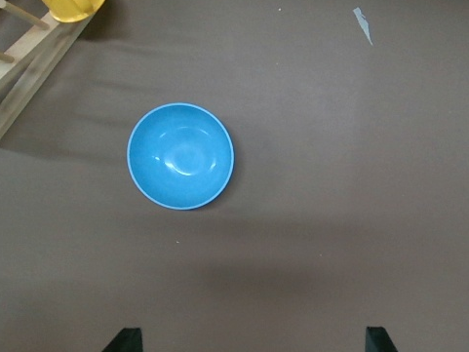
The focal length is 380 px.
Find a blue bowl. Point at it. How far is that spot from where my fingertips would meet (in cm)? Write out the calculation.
Where the fingertips would meet: pixel (255, 335), depth ≈ 16.4 cm
Blue bowl: pixel (179, 151), depth ≈ 51.7 cm
Forward = object depth − fingertip depth = 51.7 − 16.4 = 35.3 cm
Right of the fingertips ≈ -12.6 cm
Down from the fingertips ≈ -11.8 cm
Distance = √(forward² + right² + down²) = √(35.3² + (-12.6)² + (-11.8)²) = 39.3 cm
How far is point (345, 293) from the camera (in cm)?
55.7
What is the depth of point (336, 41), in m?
0.52
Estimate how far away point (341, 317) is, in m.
0.56
